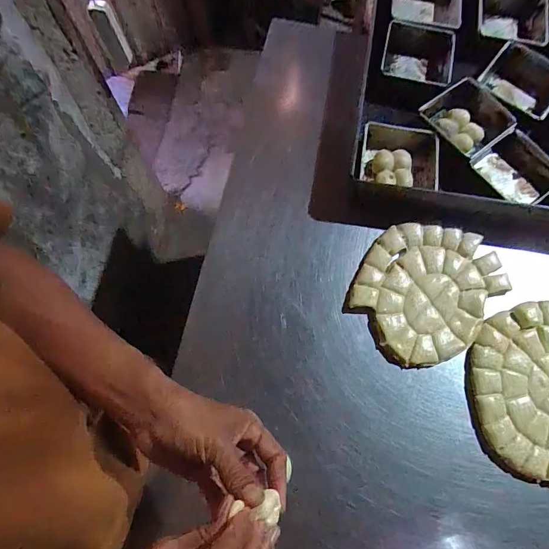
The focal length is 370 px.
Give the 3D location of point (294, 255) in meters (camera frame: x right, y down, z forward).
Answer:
(0.032, -0.024, 0.566)

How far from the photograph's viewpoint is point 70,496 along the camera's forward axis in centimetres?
28.1

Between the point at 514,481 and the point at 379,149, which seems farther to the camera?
the point at 379,149

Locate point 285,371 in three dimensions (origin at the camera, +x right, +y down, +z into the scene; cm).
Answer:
(1.6, 13.7, 51.0)

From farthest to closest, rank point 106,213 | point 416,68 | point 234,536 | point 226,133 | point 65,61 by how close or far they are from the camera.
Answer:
point 226,133 > point 106,213 > point 65,61 > point 416,68 > point 234,536

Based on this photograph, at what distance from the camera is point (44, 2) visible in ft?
2.713

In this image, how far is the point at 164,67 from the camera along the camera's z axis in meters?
1.882

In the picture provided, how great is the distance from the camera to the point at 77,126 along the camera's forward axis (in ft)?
3.246

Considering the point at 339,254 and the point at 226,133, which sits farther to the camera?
the point at 226,133

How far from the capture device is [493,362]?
489mm

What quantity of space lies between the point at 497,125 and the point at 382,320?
368 mm

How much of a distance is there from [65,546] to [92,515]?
32mm

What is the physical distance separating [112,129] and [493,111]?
3.055ft

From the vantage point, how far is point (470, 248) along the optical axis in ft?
1.815

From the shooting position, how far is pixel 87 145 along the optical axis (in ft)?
3.408

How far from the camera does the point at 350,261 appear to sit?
1.813 ft

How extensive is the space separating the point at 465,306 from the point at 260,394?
1.038ft

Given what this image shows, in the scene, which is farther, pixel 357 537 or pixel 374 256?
pixel 374 256

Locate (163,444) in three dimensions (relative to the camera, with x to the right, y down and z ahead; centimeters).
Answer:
(-9.1, 14.1, 29.7)

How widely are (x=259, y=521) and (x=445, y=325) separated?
0.375 metres

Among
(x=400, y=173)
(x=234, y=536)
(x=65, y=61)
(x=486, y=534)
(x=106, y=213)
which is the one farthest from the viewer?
(x=106, y=213)

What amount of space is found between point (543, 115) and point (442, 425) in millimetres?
497

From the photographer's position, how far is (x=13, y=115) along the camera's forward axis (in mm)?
778
